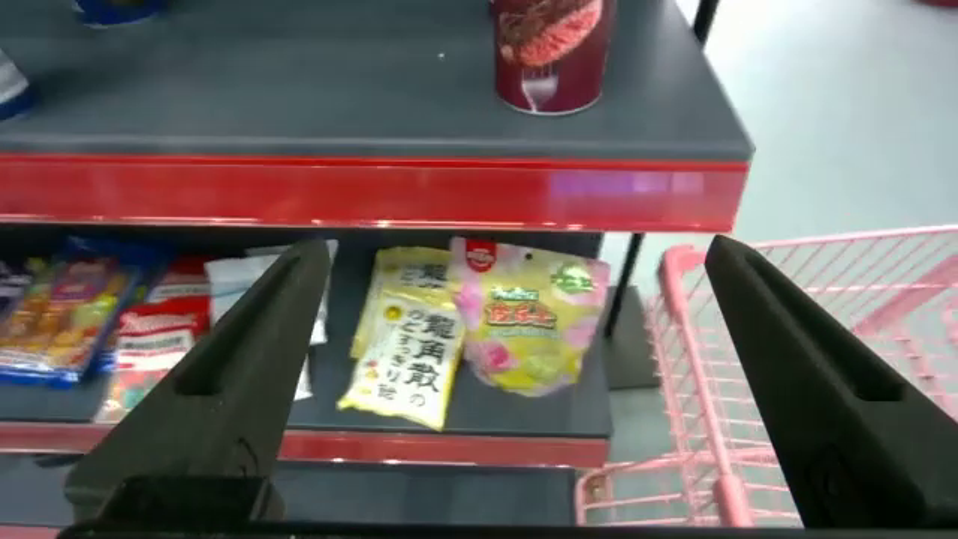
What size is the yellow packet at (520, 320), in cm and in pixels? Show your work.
Actual size: about 15.3 cm
Endpoints: (458, 310), (594, 333)
Size in the image = sqrt((594 - 458)^2 + (333 - 310)^2) = 138 px
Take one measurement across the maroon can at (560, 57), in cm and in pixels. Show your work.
Actual size: about 5.9 cm
Endpoints: (496, 57), (605, 57)
Size in the image = 605 - 496 = 109 px
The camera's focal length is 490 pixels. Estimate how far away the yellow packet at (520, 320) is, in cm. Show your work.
Distance from the camera = focal length * actual size / size in the image = 490 * 15.3 / 138 = 54.3 cm
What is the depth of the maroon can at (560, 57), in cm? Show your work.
Distance from the camera = focal length * actual size / size in the image = 490 * 5.9 / 109 = 26.5 cm
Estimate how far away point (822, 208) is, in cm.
159.4
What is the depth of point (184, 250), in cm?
79.4
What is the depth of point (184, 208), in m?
0.284
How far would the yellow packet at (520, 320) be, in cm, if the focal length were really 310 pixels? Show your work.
Distance from the camera = focal length * actual size / size in the image = 310 * 15.3 / 138 = 34.4 cm
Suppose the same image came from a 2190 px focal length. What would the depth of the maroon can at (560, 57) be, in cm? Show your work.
Distance from the camera = focal length * actual size / size in the image = 2190 * 5.9 / 109 = 118.5 cm
